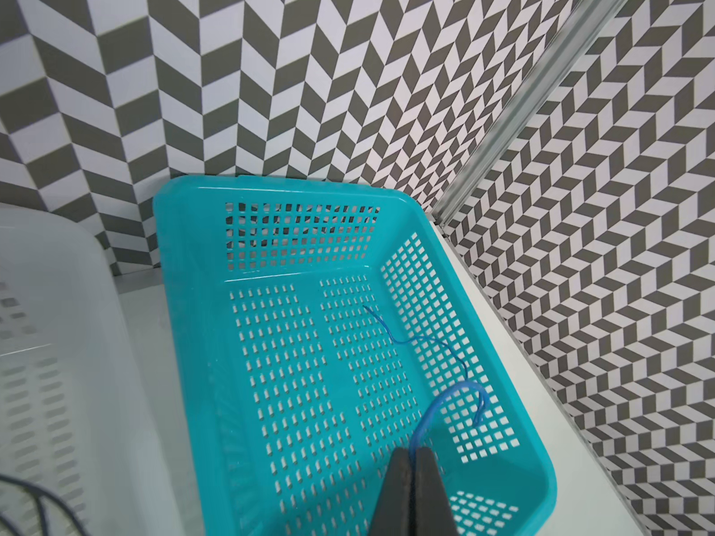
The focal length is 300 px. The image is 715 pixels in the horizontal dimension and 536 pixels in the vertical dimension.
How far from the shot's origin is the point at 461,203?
57.6 centimetres

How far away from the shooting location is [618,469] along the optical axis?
44.2 cm

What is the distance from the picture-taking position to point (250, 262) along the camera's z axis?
358mm

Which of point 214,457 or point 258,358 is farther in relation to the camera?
point 258,358

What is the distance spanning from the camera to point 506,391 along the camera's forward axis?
295mm

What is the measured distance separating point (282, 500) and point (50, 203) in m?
0.273

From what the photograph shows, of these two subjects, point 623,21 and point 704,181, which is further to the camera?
point 623,21

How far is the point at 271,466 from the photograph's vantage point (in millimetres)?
278

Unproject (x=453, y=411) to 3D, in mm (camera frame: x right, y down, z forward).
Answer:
(119, 166, 345)

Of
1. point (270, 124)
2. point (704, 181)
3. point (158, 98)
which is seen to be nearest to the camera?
point (158, 98)

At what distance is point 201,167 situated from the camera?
0.277 metres

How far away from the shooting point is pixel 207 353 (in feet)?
0.680

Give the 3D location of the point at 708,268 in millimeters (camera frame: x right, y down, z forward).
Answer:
(442, -3, 315)

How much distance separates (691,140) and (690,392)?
0.319m

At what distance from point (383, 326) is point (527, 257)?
0.990 ft

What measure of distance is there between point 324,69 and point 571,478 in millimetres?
581

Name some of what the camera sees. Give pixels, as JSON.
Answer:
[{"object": "blue cable", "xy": [435, 402]}]

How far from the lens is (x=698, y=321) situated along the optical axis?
0.330 metres
